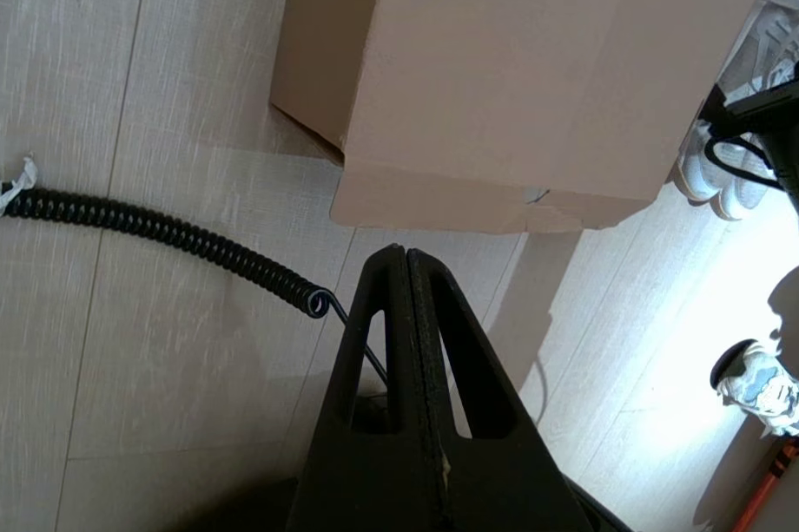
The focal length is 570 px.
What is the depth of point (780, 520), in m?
1.292
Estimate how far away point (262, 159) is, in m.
0.453
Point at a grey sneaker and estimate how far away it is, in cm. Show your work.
Position in the image: (755, 385)
Edge pixels: (751, 414), (786, 371)
Apparent size = √((786 - 751)² + (414 - 371)²) = 55 px
Physical size ≈ 9.3 cm
Depth = focal length × physical size / apparent size = 570 × 9.3 / 55 = 96.4 cm
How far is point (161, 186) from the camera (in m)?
0.426
